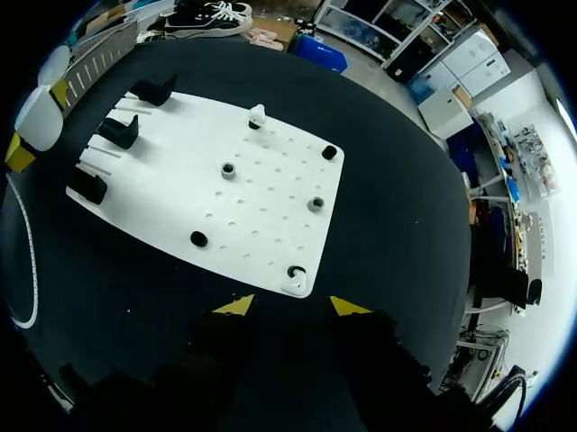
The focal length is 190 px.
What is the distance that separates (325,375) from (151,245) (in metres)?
0.206

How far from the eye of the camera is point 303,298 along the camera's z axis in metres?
0.159

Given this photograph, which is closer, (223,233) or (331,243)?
(223,233)

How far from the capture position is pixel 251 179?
0.158 m

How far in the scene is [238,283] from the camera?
146mm

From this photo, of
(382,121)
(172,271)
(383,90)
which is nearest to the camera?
(172,271)

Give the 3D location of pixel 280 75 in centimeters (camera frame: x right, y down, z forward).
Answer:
(-1.6, -21.4, 20.7)

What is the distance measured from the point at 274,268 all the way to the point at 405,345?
211 millimetres

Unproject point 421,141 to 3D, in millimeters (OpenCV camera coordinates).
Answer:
(249, -163, 279)

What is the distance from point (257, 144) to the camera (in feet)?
0.545

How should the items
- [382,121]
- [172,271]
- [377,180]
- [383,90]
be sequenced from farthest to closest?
[383,90] → [382,121] → [377,180] → [172,271]

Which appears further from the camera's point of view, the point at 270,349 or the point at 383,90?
the point at 383,90

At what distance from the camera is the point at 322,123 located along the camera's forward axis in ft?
0.671

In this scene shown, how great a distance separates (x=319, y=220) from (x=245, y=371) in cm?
15.7

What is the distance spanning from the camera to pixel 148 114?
13.7cm

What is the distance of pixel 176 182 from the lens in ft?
0.452

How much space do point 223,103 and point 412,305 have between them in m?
0.331

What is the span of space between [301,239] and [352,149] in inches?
5.18

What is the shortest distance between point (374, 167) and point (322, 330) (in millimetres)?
196

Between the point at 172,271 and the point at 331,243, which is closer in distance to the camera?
the point at 172,271

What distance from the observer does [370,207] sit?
0.199 metres

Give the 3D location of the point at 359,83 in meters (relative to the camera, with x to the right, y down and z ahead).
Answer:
(0.698, -1.497, 1.485)

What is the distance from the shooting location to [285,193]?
165 millimetres
